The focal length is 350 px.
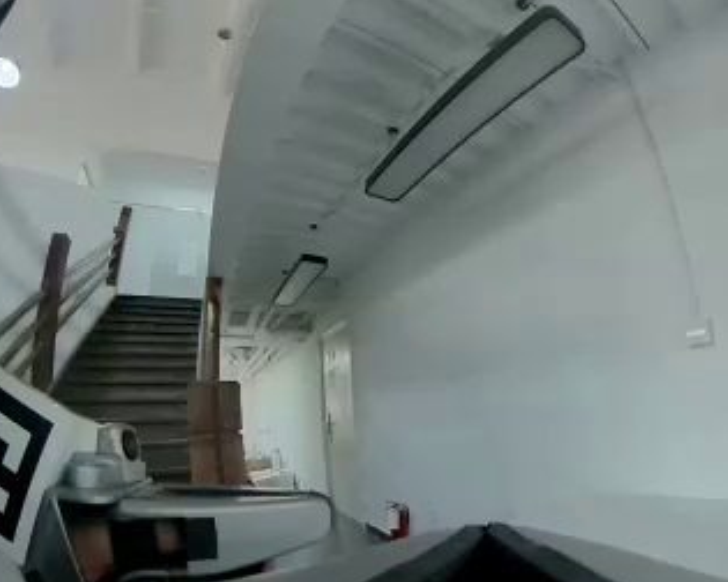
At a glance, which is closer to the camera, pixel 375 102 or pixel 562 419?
pixel 562 419

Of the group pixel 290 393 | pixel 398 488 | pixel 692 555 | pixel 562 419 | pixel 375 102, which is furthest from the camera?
pixel 290 393

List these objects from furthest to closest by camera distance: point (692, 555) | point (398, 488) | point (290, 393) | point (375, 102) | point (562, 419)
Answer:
point (290, 393) → point (398, 488) → point (375, 102) → point (562, 419) → point (692, 555)

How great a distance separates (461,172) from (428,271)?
0.621 metres

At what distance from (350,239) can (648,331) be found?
224.7cm

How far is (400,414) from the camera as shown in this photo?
7.442 feet

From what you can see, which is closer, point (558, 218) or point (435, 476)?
point (558, 218)

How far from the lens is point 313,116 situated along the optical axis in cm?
165.7

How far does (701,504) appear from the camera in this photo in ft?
1.925

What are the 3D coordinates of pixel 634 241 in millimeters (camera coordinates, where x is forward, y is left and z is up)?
(967, -908, 209)

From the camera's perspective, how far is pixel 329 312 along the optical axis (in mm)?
3761

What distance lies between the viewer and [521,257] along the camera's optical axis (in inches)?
57.38

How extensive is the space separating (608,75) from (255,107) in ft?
4.638

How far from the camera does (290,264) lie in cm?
323.4

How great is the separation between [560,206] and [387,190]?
783 mm

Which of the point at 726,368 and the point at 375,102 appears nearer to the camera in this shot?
the point at 726,368

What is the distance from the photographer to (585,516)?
0.955m

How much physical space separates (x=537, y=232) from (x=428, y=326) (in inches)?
35.85

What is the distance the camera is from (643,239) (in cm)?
93.7

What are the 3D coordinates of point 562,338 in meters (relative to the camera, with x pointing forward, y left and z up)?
(1.194, -0.764, -0.173)

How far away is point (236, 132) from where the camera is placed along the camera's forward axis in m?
1.480

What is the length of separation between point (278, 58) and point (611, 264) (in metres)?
1.355

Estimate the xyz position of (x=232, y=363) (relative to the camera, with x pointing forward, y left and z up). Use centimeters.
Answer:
(422.9, 158.7, -81.9)
